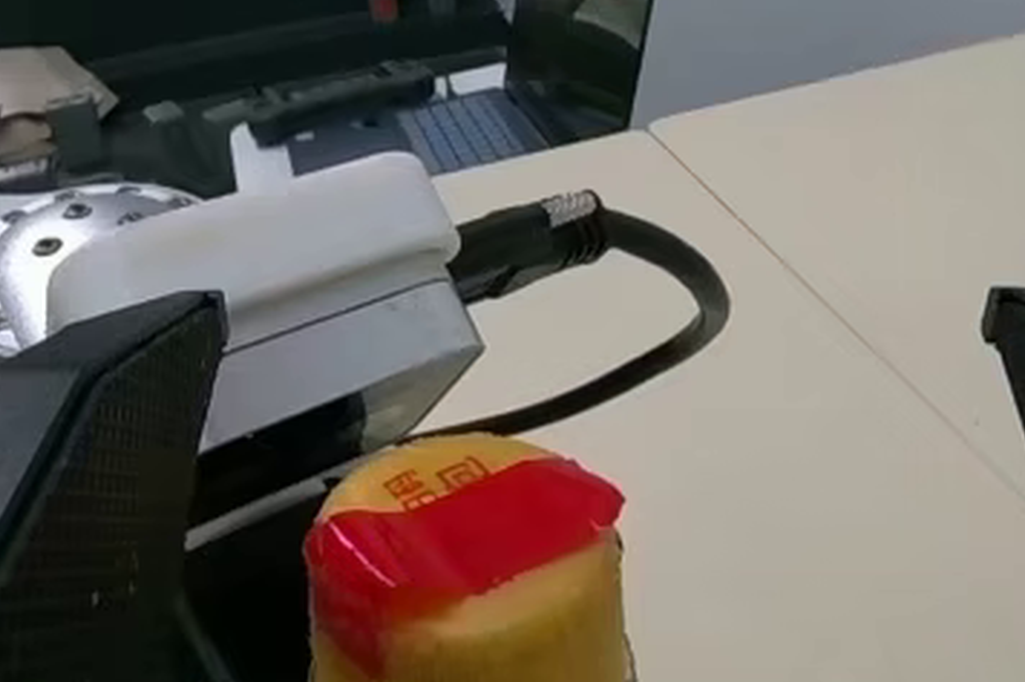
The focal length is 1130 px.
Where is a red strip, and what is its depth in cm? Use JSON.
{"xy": [381, 565], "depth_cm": 9.3}
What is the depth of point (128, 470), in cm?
7.9
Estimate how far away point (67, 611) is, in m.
0.069
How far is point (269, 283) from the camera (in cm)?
12.1
